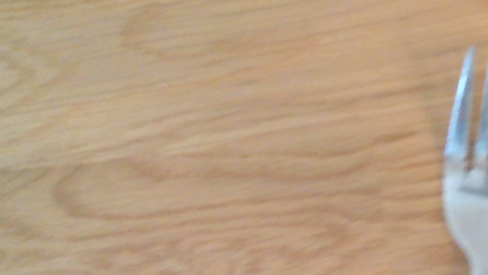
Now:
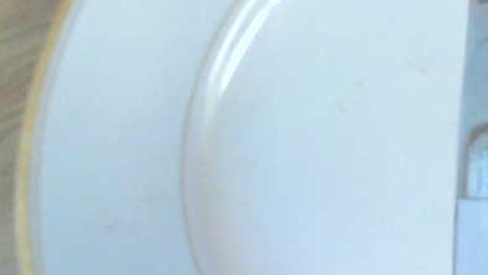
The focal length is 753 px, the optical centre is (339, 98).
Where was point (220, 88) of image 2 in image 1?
out of view
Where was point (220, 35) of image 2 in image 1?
out of view
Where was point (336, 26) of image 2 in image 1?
out of view
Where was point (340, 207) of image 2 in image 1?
out of view
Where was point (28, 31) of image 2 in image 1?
out of view
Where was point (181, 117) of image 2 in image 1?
out of view
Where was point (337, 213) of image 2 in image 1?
out of view
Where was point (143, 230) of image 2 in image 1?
out of view
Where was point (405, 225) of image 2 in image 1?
out of view
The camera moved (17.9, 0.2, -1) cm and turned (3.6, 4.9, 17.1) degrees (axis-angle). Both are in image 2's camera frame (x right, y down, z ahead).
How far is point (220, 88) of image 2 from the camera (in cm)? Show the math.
In image 1: out of view, so can't triangulate
Depth ~ 22.5 cm
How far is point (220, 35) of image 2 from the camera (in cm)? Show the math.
In image 1: out of view, so can't triangulate
Depth ~ 22.6 cm
